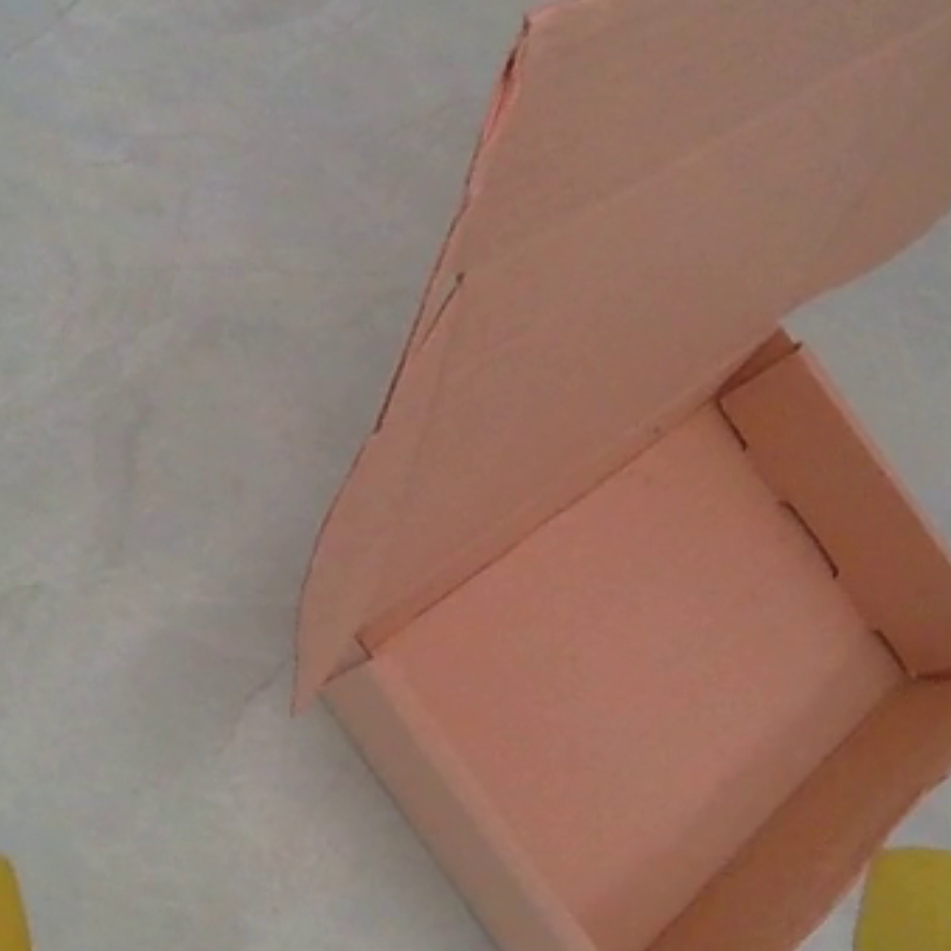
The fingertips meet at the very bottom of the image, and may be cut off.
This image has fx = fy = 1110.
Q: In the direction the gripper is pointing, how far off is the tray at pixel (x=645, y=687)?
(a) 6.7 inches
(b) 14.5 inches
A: a
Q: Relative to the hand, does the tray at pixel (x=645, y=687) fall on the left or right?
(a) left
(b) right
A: b
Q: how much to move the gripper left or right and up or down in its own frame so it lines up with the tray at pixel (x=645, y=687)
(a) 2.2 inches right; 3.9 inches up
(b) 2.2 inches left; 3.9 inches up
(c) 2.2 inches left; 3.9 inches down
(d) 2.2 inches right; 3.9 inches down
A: d
